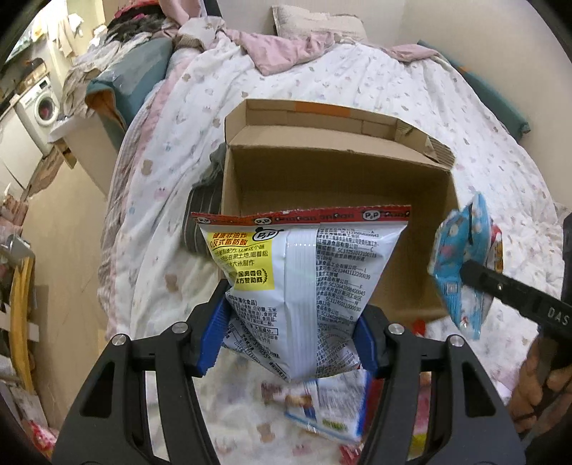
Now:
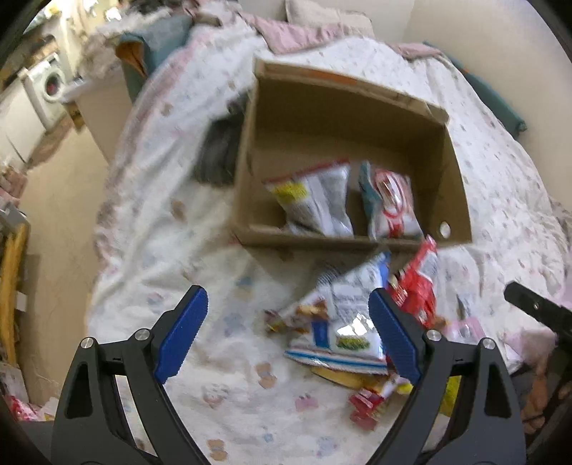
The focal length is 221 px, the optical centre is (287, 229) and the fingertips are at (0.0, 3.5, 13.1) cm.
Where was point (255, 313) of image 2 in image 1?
[254, 382]
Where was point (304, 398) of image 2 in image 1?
[299, 447]
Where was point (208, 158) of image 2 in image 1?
[194, 227]
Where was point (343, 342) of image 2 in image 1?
[327, 424]
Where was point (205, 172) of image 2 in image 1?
[193, 241]
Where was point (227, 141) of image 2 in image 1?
[210, 206]
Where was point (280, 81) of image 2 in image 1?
[254, 148]
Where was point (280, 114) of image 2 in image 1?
[262, 176]
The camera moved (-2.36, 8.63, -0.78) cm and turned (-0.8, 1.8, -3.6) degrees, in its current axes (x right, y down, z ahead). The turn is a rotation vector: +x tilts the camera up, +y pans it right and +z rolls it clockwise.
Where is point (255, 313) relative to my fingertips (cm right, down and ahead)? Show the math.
In image 1: (254, 382)
Lens distortion: too large to triangulate
Depth: about 21.9 cm
Right of the camera: about -3.3 cm
Down from the camera: about 8.8 cm
From the fingertips = (right, down, depth) - fingertips = (-3.3, 8.8, 21.9) - (0.0, 3.5, 13.1) = (-3.3, 5.3, 8.8) cm
Would the fingertips close on that exact spot? no
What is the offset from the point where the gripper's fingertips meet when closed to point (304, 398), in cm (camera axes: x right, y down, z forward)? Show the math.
In image 1: (299, 447)
Lens distortion: too large to triangulate
Depth: about 17.6 cm
Right of the camera: about 1.7 cm
Down from the camera: about 17.2 cm
From the fingertips = (right, down, depth) - fingertips = (1.7, 17.2, 17.6) - (0.0, 3.5, 13.1) = (1.7, 13.7, 4.5) cm
Would the fingertips close on that exact spot? no
